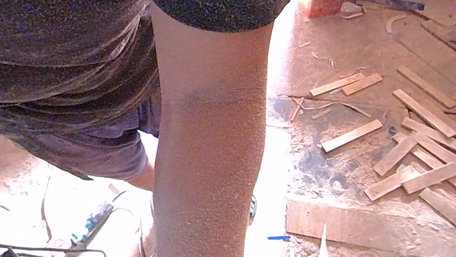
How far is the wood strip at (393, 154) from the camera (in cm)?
109.6
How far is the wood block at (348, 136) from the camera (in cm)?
120.3
